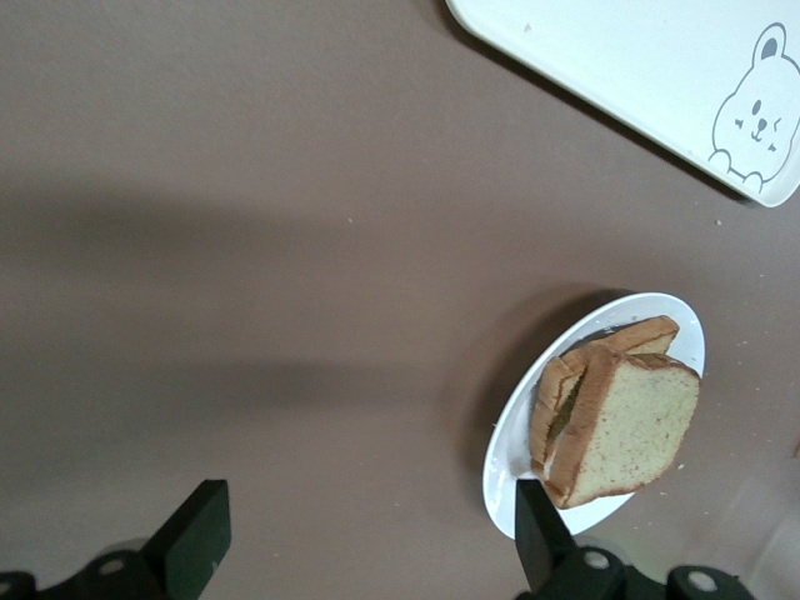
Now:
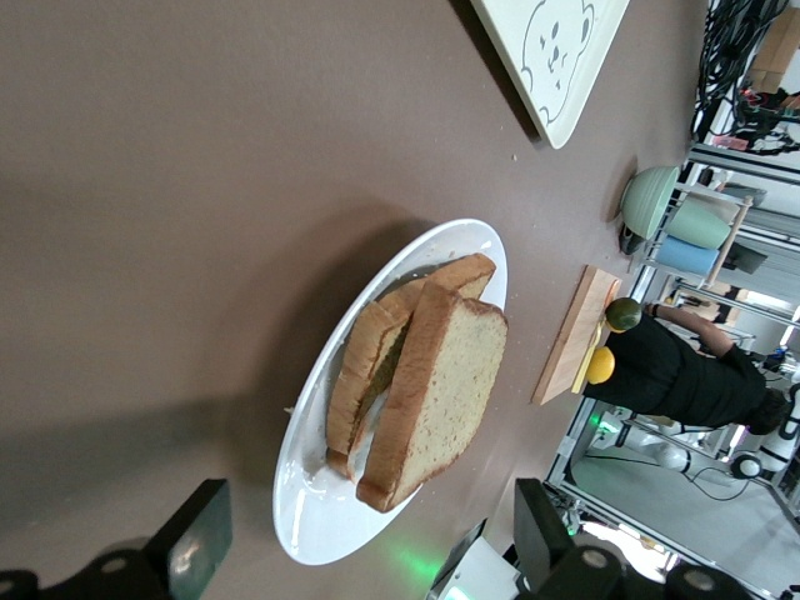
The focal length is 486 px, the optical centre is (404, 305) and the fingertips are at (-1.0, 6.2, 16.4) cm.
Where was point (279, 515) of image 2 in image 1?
[488, 498]
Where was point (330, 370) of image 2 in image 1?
[530, 401]
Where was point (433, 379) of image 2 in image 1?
[602, 417]
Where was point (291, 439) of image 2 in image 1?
[495, 443]
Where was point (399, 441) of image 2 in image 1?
[573, 459]
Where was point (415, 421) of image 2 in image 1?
[586, 446]
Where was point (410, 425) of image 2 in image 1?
[582, 449]
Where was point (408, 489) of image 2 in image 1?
[583, 497]
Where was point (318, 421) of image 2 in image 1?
[522, 437]
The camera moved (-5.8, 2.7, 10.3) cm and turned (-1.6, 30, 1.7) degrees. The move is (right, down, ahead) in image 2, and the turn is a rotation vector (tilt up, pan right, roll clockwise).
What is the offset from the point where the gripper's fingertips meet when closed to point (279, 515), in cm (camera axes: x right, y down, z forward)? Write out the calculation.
In image 1: (488, 498)
Lens distortion: small
With the camera's turn undone = (488, 498) rotated by (1.6, -30, -1.7) degrees = (232, 492)
Parallax in x = 232 − 279 = -47 px
Pixels from centre = 232 − 404 = -172 px
Depth = (focal length × move right − pixels from centre × move ahead) / parallax = (486 × (-5.8) − (-172) × 10.3) / (-47) = (-2818.8 − (-1771.6)) / (-47) = -1047.2 / (-47) = 22.3 cm
Right of the camera = (x − centre x) × depth / focal length = (279 − 404) × 22.3 / 486 = -5.7 cm
Down from the camera = (y − centre y) × depth / focal length = (515 − 305) × 22.3 / 486 = 9.6 cm
Offset = (right, down, depth) − fingertips = (-5.7, 9.6, 22.3) − (-1.0, 6.2, 16.4) = (-4.7, 3.4, 5.9) cm
Would the fingertips close on that exact spot? no
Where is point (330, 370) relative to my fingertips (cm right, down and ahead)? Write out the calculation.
In image 1: (530, 401)
Lens distortion: small
With the camera's turn undone = (530, 401) rotated by (1.6, -30, -1.7) degrees = (272, 387)
Parallax in x = 272 − 330 = -58 px
Pixels from centre = 272 − 404 = -132 px
Depth = (focal length × move right − pixels from centre × move ahead) / parallax = (486 × (-5.8) − (-132) × 10.3) / (-58) = (-2818.8 − (-1359.6)) / (-58) = -1459.2 / (-58) = 25.2 cm
Right of the camera = (x − centre x) × depth / focal length = (330 − 404) × 25.2 / 486 = -3.8 cm
Down from the camera = (y − centre y) × depth / focal length = (370 − 305) × 25.2 / 486 = 3.4 cm
Offset = (right, down, depth) − fingertips = (-3.8, 3.4, 25.2) − (-1.0, 6.2, 16.4) = (-2.8, -2.8, 8.8) cm
Would the fingertips close on that exact spot? no
